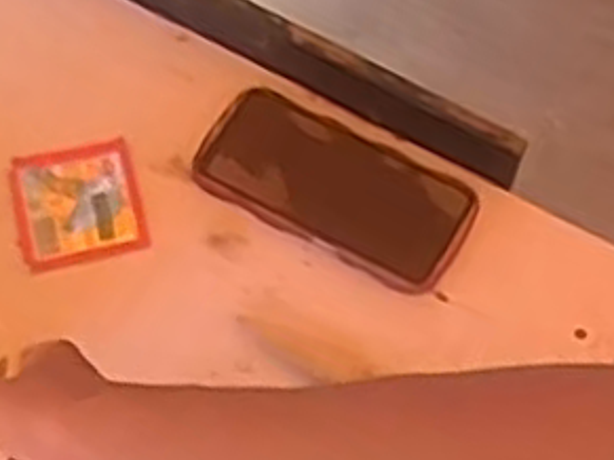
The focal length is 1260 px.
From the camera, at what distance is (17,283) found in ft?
2.486

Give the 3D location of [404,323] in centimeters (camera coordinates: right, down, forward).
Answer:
(5.7, 5.5, 74.8)

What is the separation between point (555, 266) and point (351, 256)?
12.2cm

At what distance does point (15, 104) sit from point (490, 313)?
332 millimetres

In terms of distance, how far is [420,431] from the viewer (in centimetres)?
42.8

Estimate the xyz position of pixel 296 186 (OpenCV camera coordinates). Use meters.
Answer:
(-0.007, -0.026, 0.776)

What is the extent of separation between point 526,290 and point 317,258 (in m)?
0.125

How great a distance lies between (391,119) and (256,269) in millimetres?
139

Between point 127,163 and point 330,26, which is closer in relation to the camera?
point 127,163

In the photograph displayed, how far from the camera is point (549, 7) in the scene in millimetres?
1841

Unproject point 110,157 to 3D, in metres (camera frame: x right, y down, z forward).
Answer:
(-0.125, -0.046, 0.798)

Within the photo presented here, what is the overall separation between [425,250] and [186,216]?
0.485ft

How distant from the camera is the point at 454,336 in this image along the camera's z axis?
2.446 feet

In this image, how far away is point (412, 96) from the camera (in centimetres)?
79.6

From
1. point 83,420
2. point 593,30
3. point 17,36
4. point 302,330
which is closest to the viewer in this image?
point 83,420

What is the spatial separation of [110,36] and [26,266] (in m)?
0.180

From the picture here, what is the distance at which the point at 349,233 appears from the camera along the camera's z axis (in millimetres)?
764

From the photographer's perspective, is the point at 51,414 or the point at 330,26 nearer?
the point at 51,414

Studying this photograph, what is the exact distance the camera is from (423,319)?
0.750m

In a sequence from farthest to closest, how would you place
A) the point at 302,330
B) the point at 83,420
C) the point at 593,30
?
the point at 593,30 → the point at 302,330 → the point at 83,420

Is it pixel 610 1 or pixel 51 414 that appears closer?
pixel 51 414

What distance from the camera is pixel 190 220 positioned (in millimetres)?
782

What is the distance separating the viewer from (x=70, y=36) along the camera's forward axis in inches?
33.35
